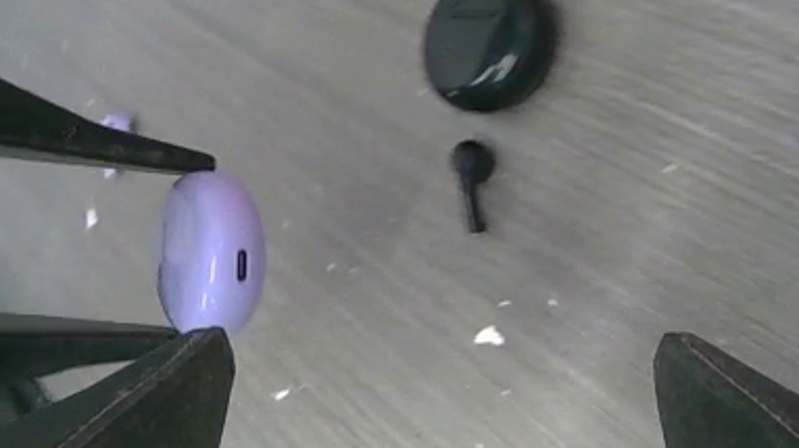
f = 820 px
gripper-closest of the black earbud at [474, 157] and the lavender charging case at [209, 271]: the lavender charging case
